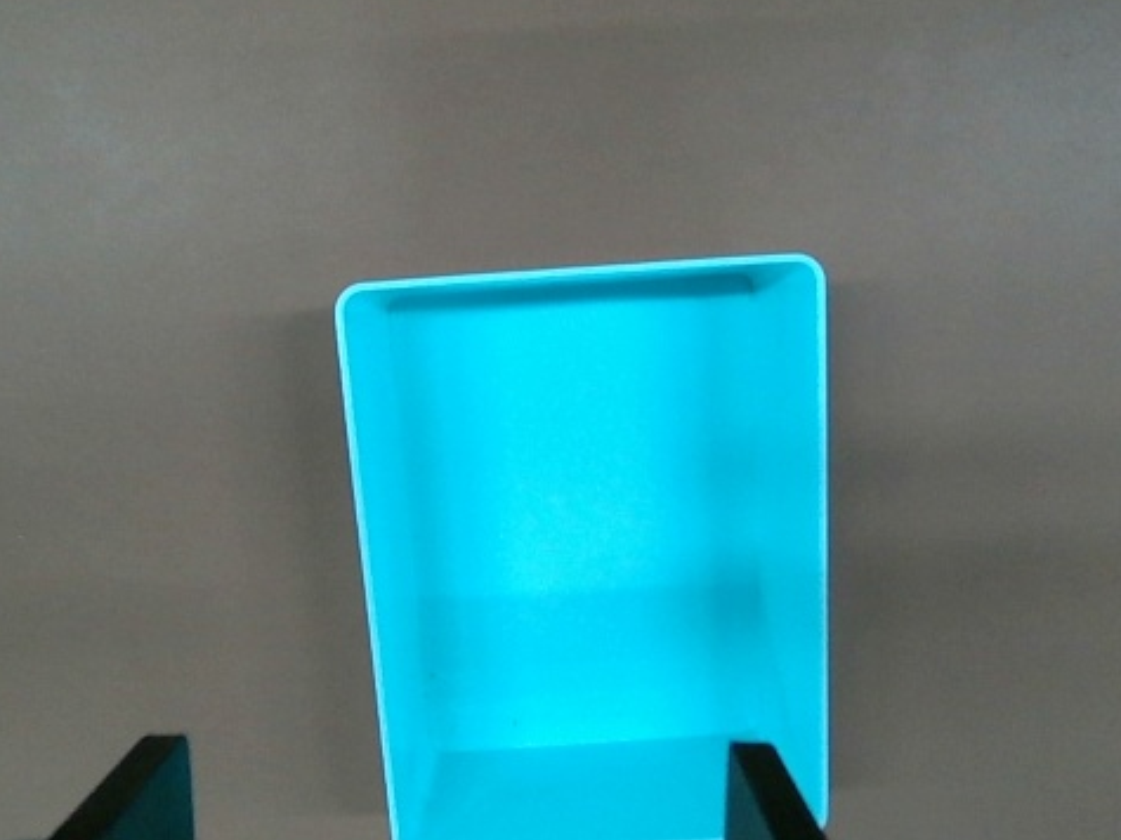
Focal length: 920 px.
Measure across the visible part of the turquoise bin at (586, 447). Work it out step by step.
True size ≈ 24.0 cm
Edges: (365, 575), (824, 544)
Size in the image = √((824 − 365)² + (575 − 544)²) = 460 px
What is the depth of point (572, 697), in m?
0.575
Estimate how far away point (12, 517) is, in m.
0.555
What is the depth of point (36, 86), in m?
0.513
